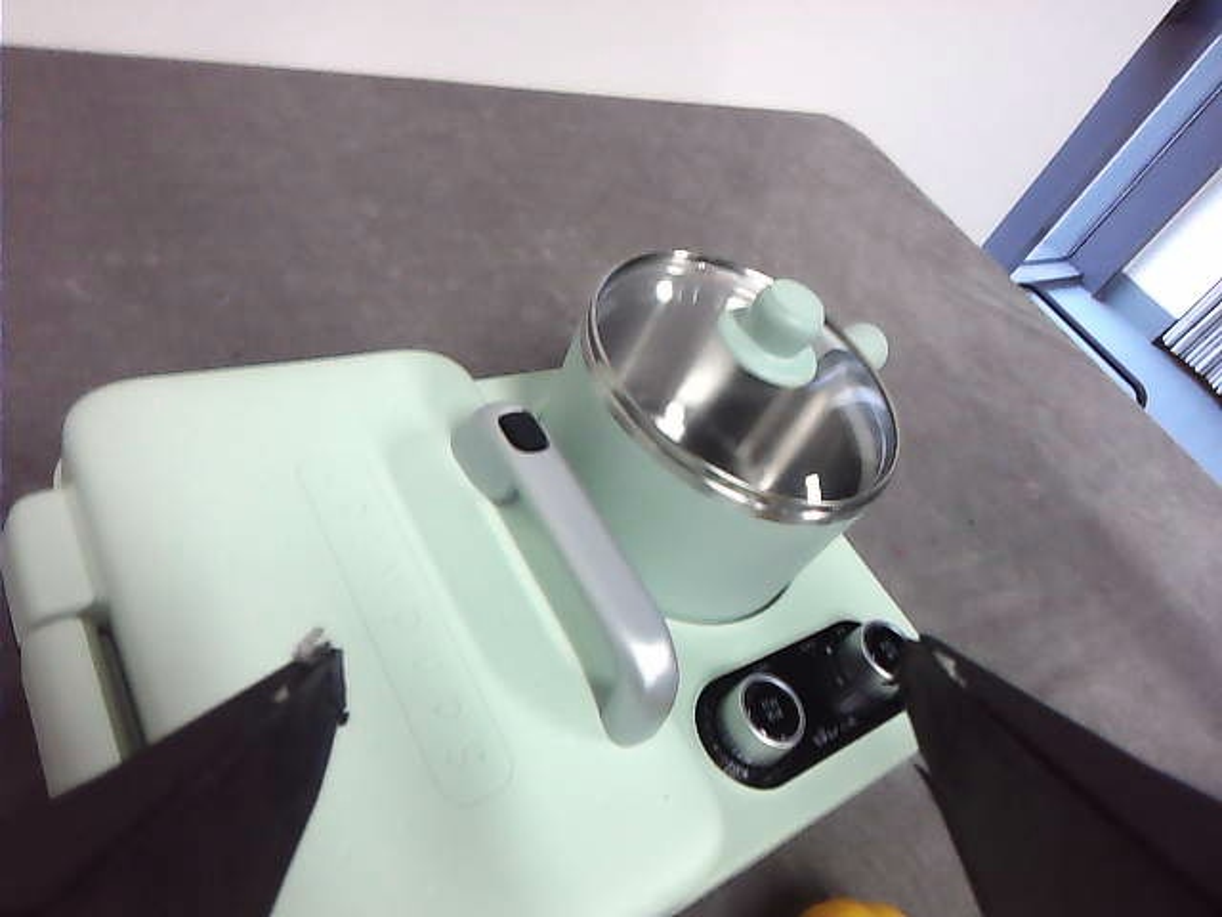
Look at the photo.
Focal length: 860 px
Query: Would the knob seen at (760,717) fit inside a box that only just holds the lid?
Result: yes
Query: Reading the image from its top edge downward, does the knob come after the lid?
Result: yes
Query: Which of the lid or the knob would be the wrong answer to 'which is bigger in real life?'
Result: the knob
